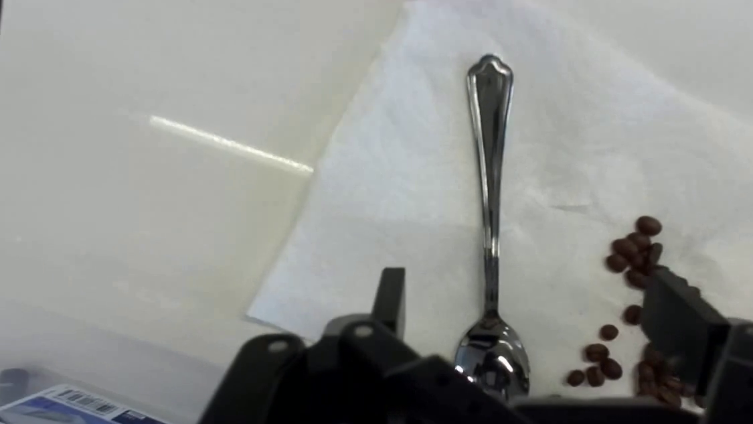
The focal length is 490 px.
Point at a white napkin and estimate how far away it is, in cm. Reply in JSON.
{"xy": [626, 152], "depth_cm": 21.8}
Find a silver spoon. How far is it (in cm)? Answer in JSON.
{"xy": [492, 361], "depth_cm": 23.2}
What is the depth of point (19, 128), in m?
0.232
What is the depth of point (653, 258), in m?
0.223
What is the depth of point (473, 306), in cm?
23.3
